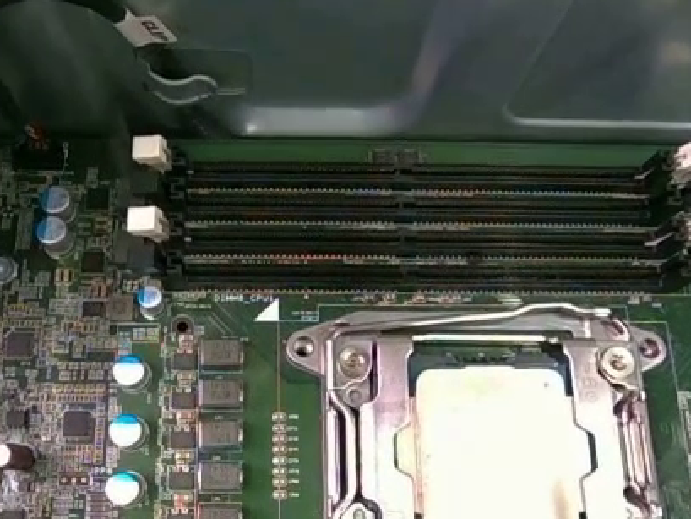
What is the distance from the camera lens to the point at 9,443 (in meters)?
0.15

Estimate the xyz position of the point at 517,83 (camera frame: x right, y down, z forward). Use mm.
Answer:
(45, -46, 188)

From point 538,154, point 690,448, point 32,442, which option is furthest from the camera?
point 538,154

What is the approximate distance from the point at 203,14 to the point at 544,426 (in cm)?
13.0

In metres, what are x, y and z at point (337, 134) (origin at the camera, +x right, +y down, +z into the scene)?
(-0.003, -0.037, 0.203)

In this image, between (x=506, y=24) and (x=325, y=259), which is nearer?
(x=506, y=24)

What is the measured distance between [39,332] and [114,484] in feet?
0.16

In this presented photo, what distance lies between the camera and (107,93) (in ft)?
0.58

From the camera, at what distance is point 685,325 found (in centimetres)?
19.7

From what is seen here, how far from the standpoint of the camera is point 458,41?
170 millimetres

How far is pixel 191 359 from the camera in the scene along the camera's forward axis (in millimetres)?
173

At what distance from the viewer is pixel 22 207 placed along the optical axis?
0.601 feet

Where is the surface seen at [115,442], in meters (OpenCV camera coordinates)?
(-0.056, 0.045, 0.157)

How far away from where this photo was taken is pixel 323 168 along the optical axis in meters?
0.20

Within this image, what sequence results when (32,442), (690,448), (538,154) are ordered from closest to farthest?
(32,442) → (690,448) → (538,154)

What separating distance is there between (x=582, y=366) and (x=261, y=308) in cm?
8.6

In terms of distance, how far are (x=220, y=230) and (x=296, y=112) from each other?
4.1 cm

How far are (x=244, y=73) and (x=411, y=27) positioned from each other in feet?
0.14

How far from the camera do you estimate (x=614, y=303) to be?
196 millimetres

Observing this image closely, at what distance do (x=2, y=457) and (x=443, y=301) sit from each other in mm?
120

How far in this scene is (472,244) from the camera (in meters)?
0.19

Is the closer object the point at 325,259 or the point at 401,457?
the point at 401,457
